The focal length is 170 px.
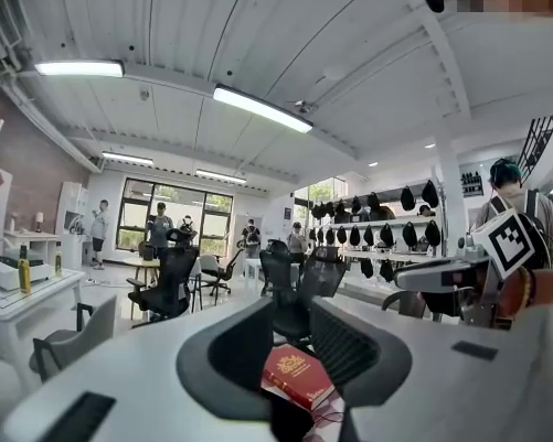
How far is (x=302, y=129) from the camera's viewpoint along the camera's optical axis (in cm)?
185.9

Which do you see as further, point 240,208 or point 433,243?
point 240,208

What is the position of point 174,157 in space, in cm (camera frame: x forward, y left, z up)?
(315.1, 218.1, 134.4)

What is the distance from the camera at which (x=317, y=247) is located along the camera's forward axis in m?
1.83

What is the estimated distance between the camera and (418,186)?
58.22 inches

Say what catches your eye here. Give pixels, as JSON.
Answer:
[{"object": "red book", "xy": [296, 375]}]

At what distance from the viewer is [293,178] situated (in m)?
4.30

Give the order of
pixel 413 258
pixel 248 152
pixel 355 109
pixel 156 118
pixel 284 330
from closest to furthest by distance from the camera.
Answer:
pixel 284 330
pixel 413 258
pixel 355 109
pixel 156 118
pixel 248 152

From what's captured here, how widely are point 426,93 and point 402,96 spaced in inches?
12.10

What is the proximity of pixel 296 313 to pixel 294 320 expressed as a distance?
0.15 metres

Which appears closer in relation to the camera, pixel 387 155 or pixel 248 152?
pixel 387 155

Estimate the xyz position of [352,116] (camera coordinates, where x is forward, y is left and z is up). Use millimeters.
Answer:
(1922, -1035, 1462)

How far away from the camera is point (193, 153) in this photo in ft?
10.46

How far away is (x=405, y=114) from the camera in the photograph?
1.61m

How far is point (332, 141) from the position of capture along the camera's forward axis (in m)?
2.43

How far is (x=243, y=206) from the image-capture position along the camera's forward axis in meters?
4.79

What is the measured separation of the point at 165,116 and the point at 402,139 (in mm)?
3711

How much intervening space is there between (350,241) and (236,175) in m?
3.36
